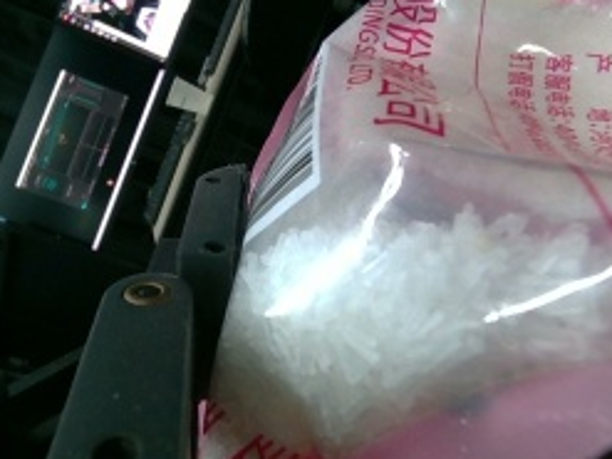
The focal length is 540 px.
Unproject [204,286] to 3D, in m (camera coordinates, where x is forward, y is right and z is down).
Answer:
(0.084, -0.016, 0.009)

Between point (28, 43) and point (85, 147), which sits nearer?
point (85, 147)

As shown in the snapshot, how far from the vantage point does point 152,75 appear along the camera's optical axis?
1664mm

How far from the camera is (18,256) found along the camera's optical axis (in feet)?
5.290

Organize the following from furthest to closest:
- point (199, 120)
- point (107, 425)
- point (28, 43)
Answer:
point (28, 43) → point (199, 120) → point (107, 425)

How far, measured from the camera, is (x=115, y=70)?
1.640 m

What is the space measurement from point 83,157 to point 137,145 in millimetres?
172

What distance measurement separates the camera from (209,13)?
1.751m

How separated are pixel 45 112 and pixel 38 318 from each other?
2.203ft

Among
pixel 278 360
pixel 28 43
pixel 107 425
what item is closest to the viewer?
pixel 107 425

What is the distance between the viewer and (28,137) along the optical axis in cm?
160.0

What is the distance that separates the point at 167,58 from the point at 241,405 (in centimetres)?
177.6

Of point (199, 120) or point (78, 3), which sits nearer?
point (199, 120)

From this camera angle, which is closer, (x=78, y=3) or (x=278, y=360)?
(x=278, y=360)

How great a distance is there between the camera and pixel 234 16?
4.604ft

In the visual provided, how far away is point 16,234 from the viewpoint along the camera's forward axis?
155.0 cm

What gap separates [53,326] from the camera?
1.723 meters

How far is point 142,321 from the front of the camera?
0.230 ft

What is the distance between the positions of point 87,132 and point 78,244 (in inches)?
13.78

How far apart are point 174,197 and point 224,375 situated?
4.308 feet

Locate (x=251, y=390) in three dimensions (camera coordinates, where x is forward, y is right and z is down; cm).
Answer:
(7.8, -0.8, 2.3)

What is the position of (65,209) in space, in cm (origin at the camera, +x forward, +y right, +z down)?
(163.3, -75.3, -6.2)
